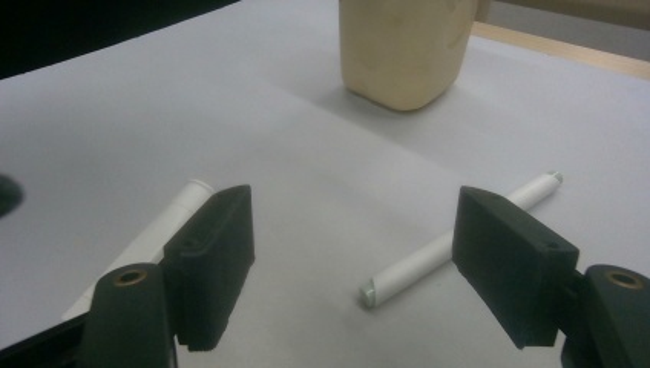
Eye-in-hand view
- Find which of the spot at column 354, row 46 and the spot at column 469, row 304 lies farther from the camera.
- the spot at column 354, row 46
- The spot at column 361, row 250 vs the spot at column 227, row 126: is the first one farther from the camera?
- no
- How far does the spot at column 192, row 247 lie from the point of view of this shot, in mm? No need to be exact.
- about 68 mm
- Please tell me whether the spot at column 46, row 152 or the spot at column 302, row 49 is farther from the camera.
- the spot at column 302, row 49
- Compute the norm of the vector from the spot at column 469, row 304 to the spot at column 361, row 250. I need it in mm. No need to be exact.
- about 60 mm
